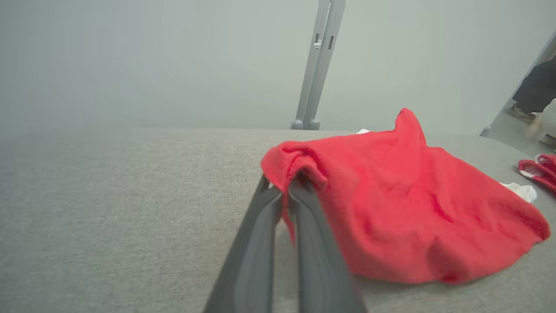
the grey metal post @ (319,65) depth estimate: 62.4 cm
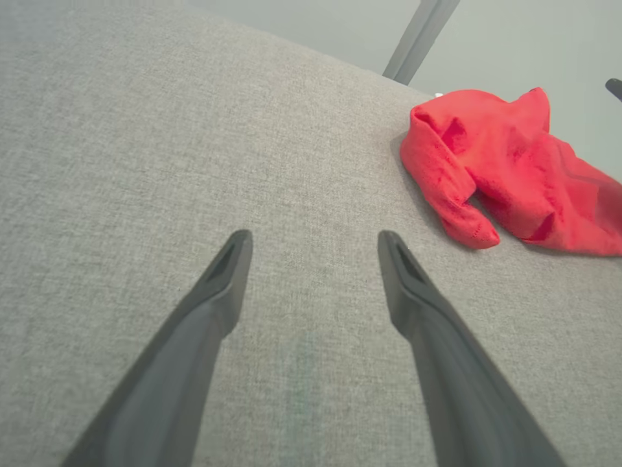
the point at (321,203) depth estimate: 19.0 cm
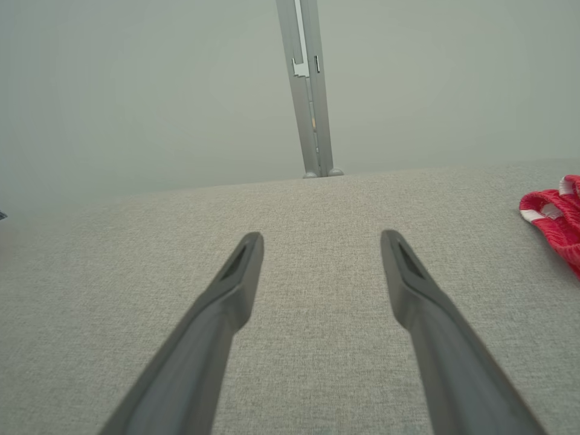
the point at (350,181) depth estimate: 42.3 cm
